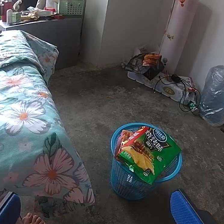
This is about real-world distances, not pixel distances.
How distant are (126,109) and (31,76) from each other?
0.844 meters

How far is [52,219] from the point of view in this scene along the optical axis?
55.0cm

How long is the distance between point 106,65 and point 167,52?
0.512m

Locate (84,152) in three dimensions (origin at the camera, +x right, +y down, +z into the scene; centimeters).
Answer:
(-12.3, 18.1, 81.5)

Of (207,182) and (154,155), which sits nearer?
(154,155)

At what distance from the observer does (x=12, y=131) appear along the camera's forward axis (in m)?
0.200

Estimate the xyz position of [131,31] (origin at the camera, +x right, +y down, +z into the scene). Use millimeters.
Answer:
(172, -685, 1465)

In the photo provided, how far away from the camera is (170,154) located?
0.587 m

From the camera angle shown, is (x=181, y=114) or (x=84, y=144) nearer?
(x=84, y=144)

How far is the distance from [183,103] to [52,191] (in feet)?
4.095

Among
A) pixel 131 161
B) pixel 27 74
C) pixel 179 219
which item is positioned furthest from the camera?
pixel 131 161

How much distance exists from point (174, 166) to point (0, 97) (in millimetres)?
546

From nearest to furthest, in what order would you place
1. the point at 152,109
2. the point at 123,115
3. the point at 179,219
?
the point at 179,219 < the point at 123,115 < the point at 152,109

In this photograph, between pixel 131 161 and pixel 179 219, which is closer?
pixel 179 219

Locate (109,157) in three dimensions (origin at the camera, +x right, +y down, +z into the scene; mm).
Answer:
(-11, 204, 818)

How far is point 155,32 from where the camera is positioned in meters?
1.626

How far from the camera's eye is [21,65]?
13.39 inches

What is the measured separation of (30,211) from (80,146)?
375 mm

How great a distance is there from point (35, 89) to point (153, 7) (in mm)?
1543

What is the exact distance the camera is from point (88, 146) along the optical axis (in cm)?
84.5

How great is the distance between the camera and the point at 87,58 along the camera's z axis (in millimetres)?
1530

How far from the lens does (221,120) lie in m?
1.210

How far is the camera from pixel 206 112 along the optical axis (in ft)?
4.002
